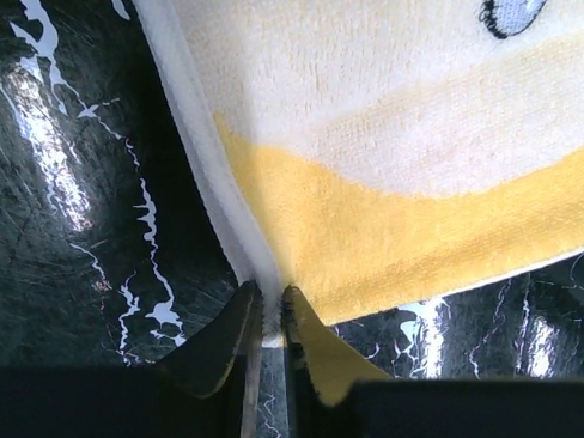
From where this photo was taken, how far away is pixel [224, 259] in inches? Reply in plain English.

It's about 6.0 inches away.

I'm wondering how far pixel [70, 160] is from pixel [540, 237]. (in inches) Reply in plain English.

Roughly 6.1 inches.

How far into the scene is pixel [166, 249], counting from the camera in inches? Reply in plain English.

It's roughly 5.8 inches from the lens.

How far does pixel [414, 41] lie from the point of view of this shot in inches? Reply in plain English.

I'd say 5.1 inches.

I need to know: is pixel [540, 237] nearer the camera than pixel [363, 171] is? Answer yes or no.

no

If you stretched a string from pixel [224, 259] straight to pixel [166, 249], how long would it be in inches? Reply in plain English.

Looks like 0.7 inches.

